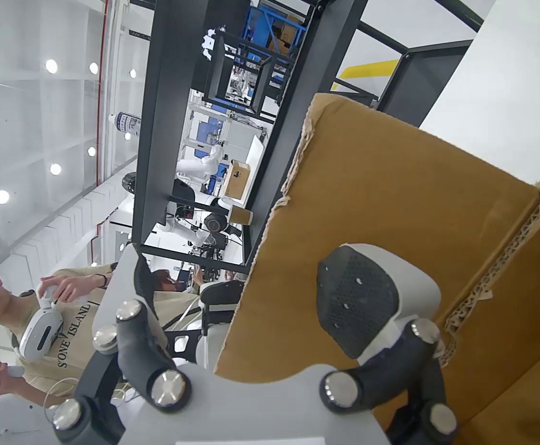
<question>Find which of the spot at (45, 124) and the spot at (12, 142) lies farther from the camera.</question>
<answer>the spot at (45, 124)</answer>
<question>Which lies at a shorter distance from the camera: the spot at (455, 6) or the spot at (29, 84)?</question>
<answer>the spot at (455, 6)</answer>
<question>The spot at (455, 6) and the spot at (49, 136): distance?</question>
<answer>17.1 ft</answer>
